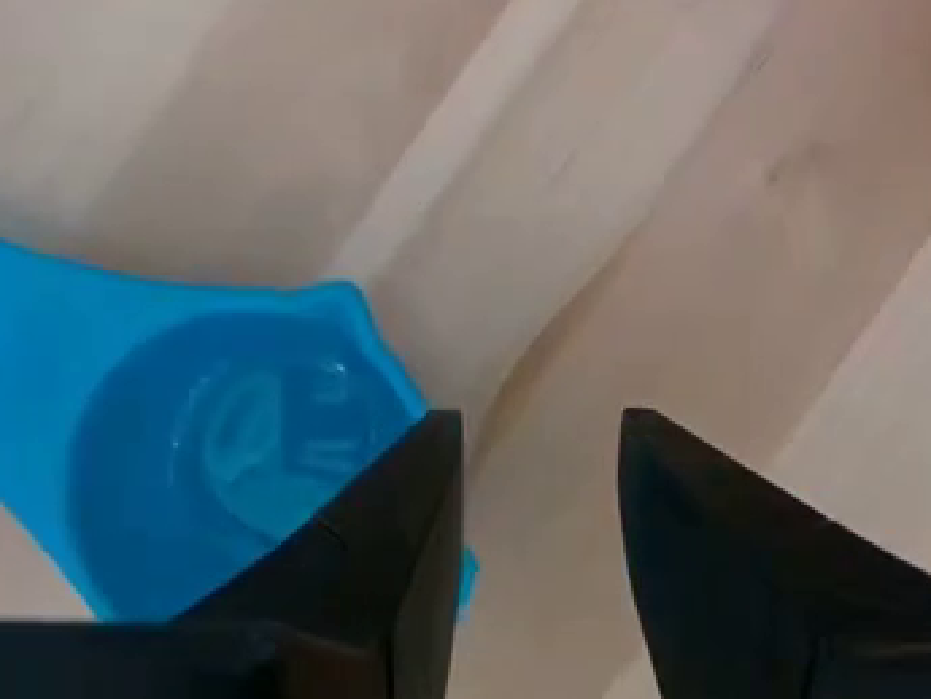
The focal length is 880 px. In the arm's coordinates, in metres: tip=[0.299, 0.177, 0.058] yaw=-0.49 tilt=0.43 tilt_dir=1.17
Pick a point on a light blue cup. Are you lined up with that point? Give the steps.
Light blue cup: at (163, 411)
Where the gripper would land: (522, 410)
Gap right in the image ≈ -0.069 m
Gap up in the image ≈ 0.000 m
Image right, in the arm's axes = (cos(yaw), sin(yaw)) = (cos(-0.49), sin(-0.49)) = (0.882, -0.471)
Image up, in the arm's axes = (-sin(yaw), cos(yaw)) = (0.471, 0.882)
Move = gap right × image right + gap up × image up = -0.069 × (0.882, -0.471) + 0.000 × (0.471, 0.882) = (-0.061, 0.032) m
Target = tip + move = (0.299, 0.177) + (-0.061, 0.032) = (0.238, 0.209) m
Distance to move = √((-0.061)² + 0.032²) = 0.069 m
Lined up (within 0.02 m)? 0.069 ≥ 0.02, so no
